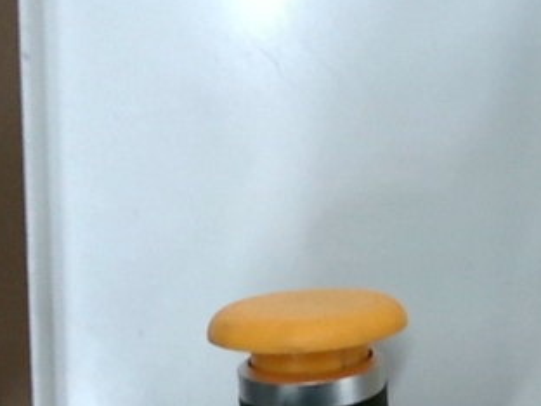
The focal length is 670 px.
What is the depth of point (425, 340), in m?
0.188
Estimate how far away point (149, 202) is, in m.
0.181
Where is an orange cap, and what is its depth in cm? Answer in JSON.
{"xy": [307, 321], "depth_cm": 12.3}
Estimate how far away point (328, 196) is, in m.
0.182
